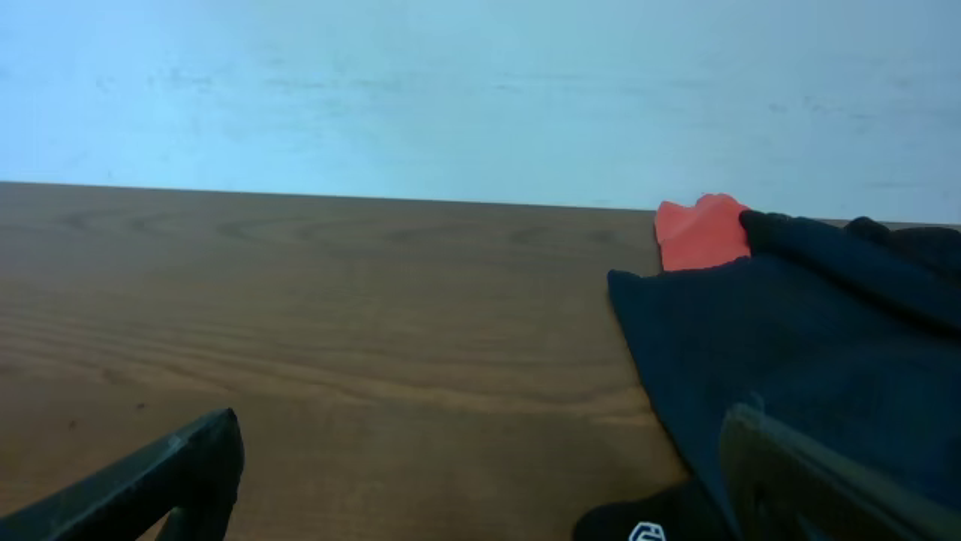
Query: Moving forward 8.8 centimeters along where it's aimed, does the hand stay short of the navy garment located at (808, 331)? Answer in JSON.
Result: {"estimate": true}
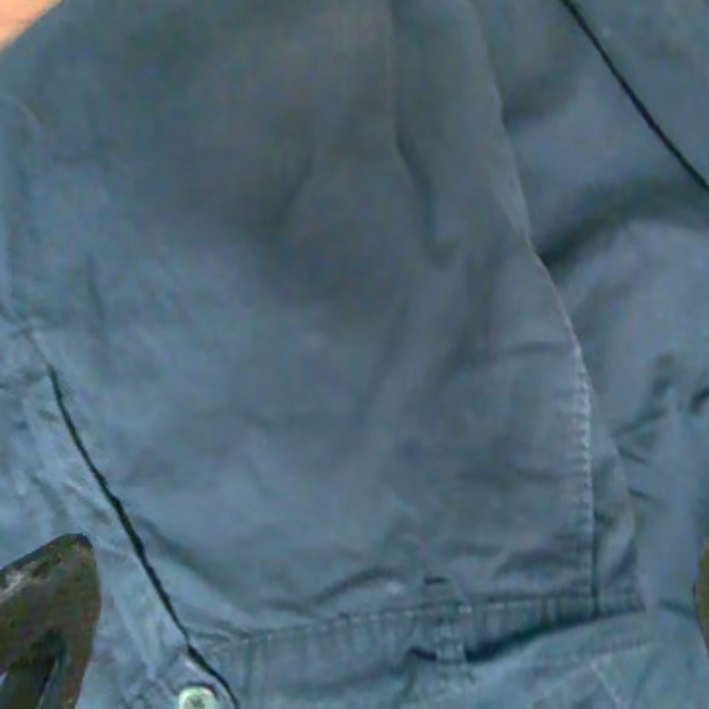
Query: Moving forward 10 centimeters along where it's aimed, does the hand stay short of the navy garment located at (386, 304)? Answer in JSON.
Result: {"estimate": true}
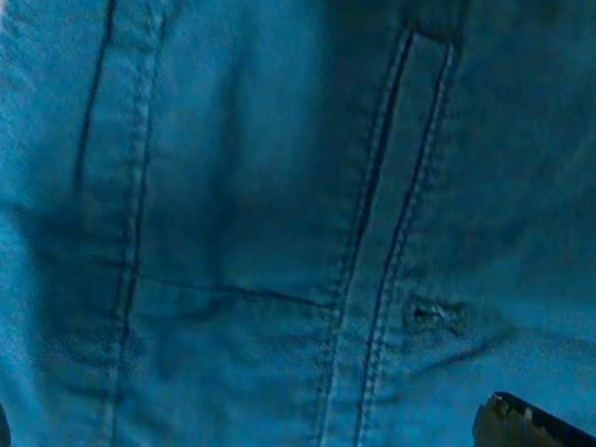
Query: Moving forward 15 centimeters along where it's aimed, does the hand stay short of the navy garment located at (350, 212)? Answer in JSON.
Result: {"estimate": false}
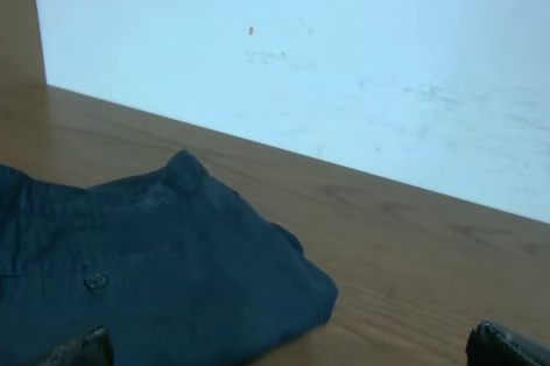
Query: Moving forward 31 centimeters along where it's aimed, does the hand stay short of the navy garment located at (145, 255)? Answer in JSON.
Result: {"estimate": false}
